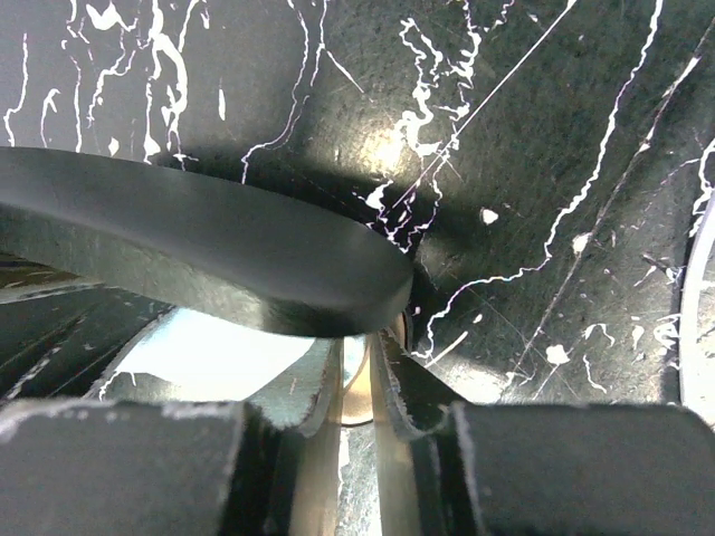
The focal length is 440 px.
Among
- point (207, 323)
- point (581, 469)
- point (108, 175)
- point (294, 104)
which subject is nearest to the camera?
point (581, 469)

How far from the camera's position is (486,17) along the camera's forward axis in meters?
0.119

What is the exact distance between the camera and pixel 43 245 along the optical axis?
9.9 cm

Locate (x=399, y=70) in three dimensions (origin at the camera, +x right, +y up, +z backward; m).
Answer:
(0.011, 0.061, -0.132)

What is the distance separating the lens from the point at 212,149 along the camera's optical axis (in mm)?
164

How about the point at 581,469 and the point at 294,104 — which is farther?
the point at 294,104

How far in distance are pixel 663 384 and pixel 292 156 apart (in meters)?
0.137

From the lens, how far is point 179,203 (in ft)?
0.354

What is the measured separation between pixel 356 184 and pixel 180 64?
8.2cm

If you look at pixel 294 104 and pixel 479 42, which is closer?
pixel 479 42

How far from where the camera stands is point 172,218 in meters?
0.099

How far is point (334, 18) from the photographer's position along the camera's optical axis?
0.135m

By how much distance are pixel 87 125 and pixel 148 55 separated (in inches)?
1.81

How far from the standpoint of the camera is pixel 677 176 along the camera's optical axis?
11.3 centimetres

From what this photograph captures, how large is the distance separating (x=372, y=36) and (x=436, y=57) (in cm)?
2.1

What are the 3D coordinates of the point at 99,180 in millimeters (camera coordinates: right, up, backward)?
(-70, 25, -117)

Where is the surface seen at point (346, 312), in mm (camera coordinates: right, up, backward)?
(-3, -8, -87)

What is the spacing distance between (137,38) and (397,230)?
12.3 centimetres

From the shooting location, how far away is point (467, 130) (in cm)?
12.9

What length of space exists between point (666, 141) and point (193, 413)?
0.423 feet

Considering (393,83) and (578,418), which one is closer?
(578,418)

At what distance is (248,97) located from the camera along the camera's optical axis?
0.153 meters

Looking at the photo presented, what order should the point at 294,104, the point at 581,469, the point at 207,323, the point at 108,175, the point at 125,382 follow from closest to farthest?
the point at 581,469 < the point at 108,175 < the point at 294,104 < the point at 207,323 < the point at 125,382
